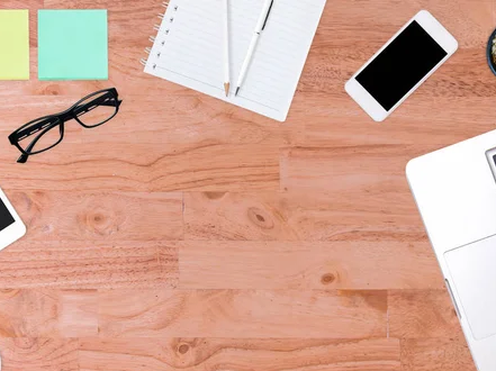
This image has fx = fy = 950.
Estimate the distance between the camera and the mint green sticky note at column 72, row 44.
Around 1047 mm.
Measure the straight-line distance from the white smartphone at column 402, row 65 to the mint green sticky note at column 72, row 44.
Around 364 mm.
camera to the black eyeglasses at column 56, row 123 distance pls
Around 1044 mm.
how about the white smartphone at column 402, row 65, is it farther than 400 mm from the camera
Yes.
